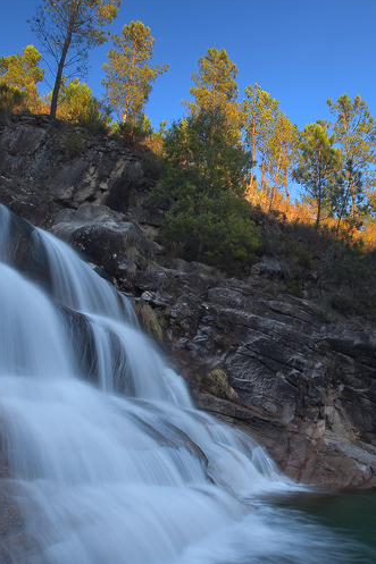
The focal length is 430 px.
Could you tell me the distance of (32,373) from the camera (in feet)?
27.6

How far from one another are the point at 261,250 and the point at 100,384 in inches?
540

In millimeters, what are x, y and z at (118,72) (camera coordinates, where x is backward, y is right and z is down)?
(-32762, -5304, -16338)

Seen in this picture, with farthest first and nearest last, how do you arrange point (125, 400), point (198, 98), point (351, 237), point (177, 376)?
1. point (198, 98)
2. point (351, 237)
3. point (177, 376)
4. point (125, 400)

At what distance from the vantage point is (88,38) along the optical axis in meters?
24.8

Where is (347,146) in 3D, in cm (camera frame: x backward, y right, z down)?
(-3190, 1241, -1056)

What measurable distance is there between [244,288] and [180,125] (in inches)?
424

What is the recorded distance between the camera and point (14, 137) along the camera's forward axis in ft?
72.6

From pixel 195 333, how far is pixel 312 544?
24.3ft

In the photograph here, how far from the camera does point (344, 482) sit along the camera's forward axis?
10531mm

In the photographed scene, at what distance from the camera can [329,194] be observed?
2650cm

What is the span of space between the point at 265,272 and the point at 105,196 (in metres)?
8.54

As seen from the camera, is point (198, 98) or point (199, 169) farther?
point (198, 98)

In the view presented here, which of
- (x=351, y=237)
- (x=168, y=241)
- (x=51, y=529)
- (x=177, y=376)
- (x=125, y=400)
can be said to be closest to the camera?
(x=51, y=529)

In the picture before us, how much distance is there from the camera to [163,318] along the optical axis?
13.5 meters

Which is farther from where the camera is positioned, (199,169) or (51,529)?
(199,169)

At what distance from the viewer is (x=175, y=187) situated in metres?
20.6

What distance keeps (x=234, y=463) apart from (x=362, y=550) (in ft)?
10.7

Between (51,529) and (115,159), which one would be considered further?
(115,159)

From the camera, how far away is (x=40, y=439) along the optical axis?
5839 mm

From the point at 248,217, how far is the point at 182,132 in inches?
212

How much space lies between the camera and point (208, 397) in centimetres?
1177

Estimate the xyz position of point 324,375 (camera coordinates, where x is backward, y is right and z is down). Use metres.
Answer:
(-13.00, 4.21, 2.83)
